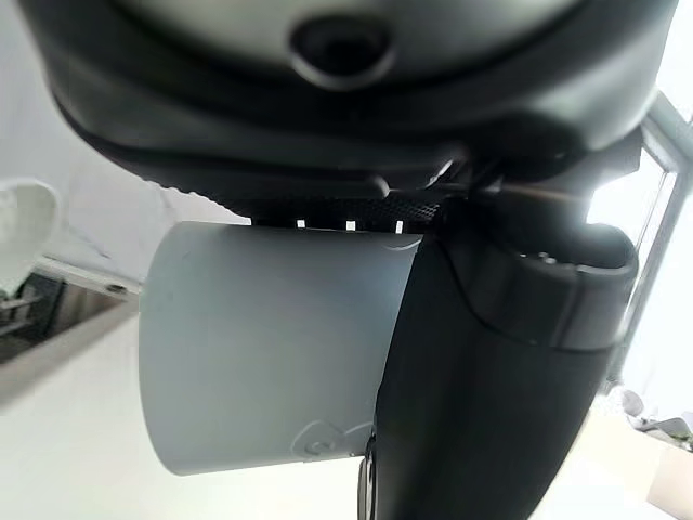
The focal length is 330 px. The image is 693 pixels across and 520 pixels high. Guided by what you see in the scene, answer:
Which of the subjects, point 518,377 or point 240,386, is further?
point 240,386

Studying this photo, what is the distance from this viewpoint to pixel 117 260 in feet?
1.805

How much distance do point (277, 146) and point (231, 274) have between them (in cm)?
4.0

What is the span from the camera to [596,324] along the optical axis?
0.053m

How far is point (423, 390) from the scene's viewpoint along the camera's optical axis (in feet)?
0.226

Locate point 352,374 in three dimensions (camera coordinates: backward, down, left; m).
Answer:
(-0.086, 0.026, 0.002)

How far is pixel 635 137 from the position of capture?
5.7 cm

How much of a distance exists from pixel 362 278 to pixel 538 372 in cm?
4.7

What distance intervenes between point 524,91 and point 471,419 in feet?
0.186

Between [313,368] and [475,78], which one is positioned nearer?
[475,78]

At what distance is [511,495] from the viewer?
65 mm

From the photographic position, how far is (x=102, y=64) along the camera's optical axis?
0.147 ft

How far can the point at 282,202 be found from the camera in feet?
0.271

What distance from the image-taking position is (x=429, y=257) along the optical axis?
0.223ft

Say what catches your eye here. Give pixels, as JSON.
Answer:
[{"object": "plate", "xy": [21, 234]}]

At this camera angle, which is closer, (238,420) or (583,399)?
(583,399)

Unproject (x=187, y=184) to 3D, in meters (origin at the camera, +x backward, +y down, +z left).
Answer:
(-0.067, -0.018, 0.035)

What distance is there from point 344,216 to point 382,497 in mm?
72
